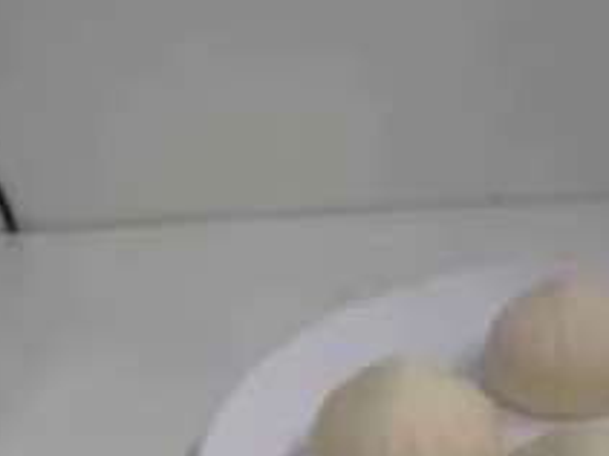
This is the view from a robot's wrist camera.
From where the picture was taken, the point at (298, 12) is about 0.64 meters away.
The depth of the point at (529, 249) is 0.62 meters.
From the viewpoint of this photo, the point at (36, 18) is 0.68 meters away.
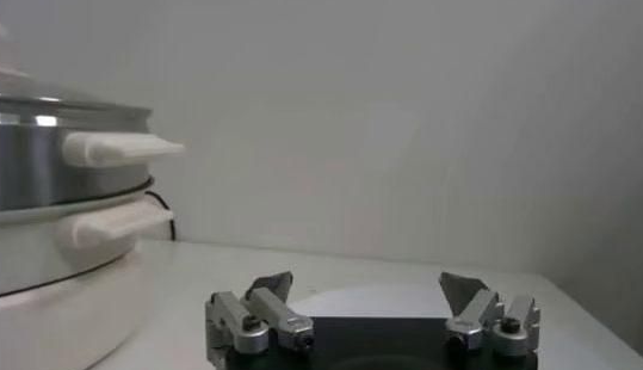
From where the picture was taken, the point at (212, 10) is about 0.63 meters away.
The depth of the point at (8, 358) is 0.28 meters.
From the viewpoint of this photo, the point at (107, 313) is 0.34 meters away.
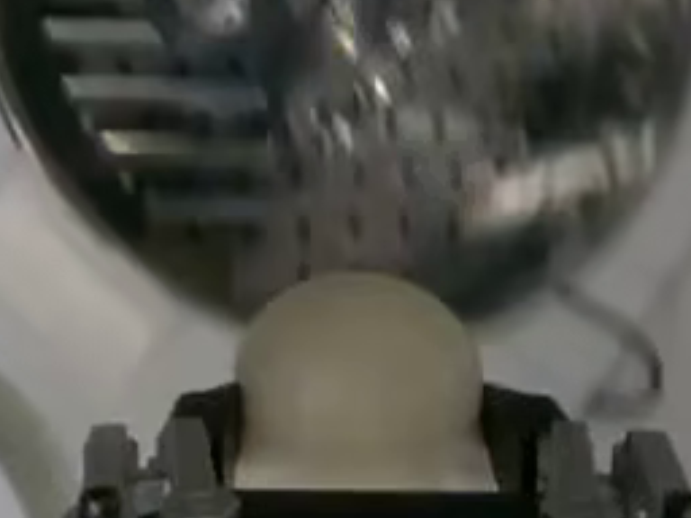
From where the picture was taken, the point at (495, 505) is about 0.16 meters away.
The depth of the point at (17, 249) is 0.48 meters.
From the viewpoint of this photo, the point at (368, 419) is 0.22 meters away.
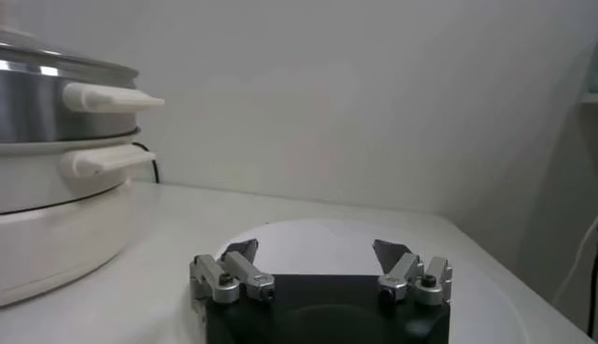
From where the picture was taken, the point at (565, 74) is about 0.59 meters away.
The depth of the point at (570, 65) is 0.59 meters.
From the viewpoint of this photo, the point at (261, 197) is 0.65 meters away.
